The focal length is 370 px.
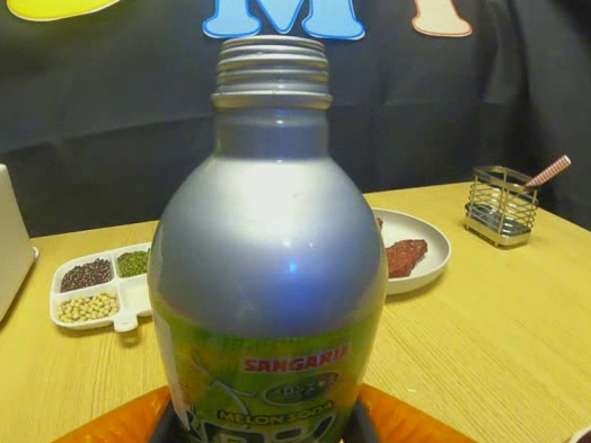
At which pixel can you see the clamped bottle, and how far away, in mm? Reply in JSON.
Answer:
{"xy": [267, 274], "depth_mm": 75}

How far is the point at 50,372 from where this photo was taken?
0.233m

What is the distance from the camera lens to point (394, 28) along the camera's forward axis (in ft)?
2.252

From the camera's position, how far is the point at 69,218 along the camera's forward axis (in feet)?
1.854

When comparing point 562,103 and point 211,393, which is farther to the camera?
point 562,103

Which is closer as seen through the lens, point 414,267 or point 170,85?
point 414,267

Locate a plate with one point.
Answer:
(430, 264)

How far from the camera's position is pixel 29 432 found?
0.168m

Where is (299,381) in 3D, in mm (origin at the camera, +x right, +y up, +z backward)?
(2, -45, -83)

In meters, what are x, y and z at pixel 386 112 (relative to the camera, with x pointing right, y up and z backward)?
(0.195, 0.267, -0.740)

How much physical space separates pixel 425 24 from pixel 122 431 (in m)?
0.936

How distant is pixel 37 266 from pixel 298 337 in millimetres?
487

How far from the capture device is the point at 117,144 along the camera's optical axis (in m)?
0.563

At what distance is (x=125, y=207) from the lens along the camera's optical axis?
0.599 meters

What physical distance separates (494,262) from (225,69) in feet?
1.436

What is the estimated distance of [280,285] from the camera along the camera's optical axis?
0.075 metres

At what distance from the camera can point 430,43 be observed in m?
0.720

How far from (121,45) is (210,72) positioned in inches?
6.72

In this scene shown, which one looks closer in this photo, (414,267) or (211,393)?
(211,393)
